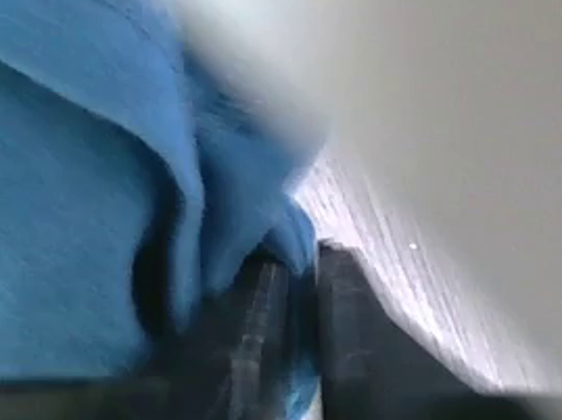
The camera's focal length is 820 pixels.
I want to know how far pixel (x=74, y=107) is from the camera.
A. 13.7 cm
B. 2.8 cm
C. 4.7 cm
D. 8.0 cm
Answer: A. 13.7 cm
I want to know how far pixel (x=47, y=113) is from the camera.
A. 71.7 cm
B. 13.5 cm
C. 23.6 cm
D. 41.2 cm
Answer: B. 13.5 cm
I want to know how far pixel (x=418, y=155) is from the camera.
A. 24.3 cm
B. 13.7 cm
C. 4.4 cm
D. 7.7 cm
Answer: A. 24.3 cm
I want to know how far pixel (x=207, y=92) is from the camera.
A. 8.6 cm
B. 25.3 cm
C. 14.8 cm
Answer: C. 14.8 cm
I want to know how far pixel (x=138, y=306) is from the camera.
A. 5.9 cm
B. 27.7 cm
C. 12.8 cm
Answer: C. 12.8 cm
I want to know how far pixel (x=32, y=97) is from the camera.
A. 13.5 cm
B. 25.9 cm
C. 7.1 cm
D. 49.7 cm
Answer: A. 13.5 cm
